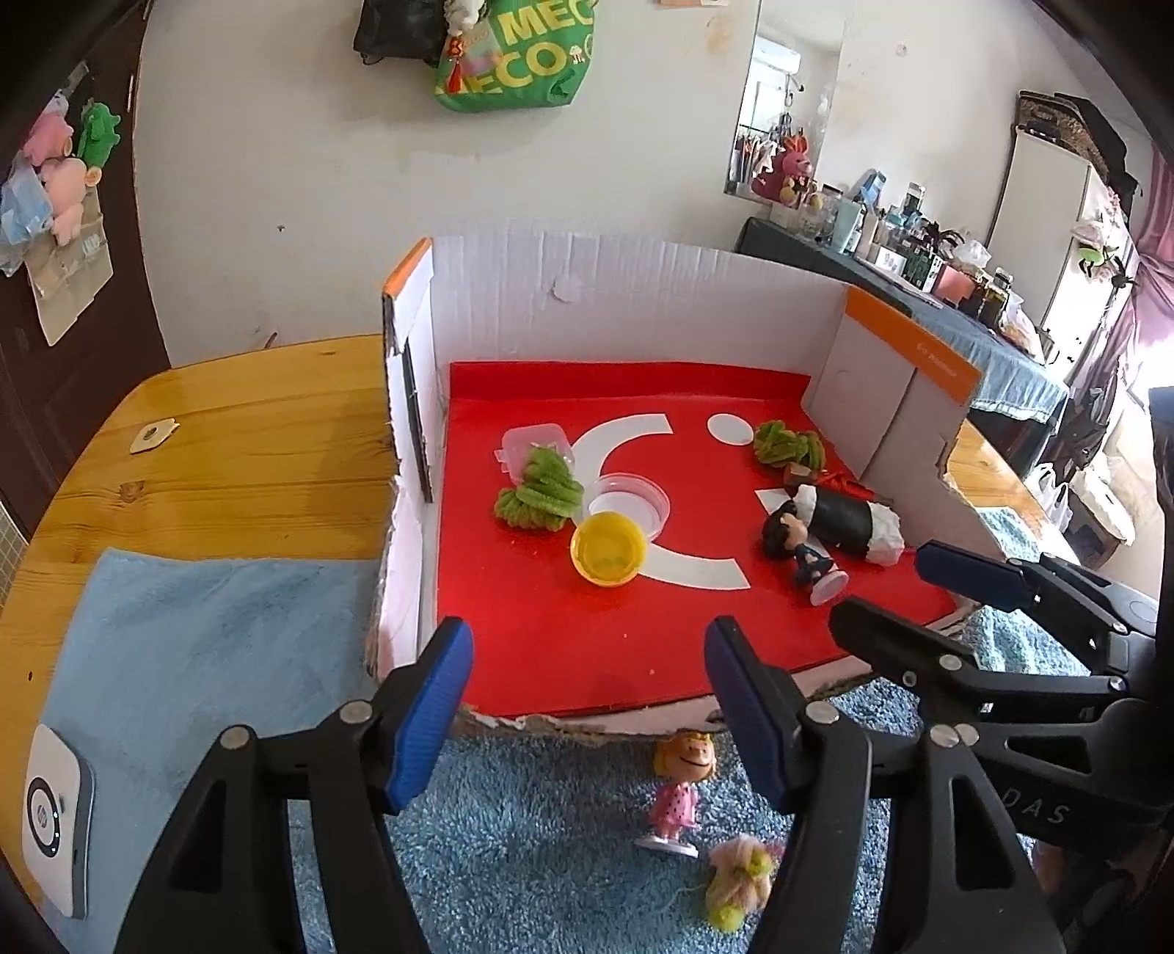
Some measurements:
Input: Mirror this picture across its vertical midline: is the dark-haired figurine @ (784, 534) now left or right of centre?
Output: left
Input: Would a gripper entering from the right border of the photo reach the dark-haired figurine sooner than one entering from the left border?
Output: yes
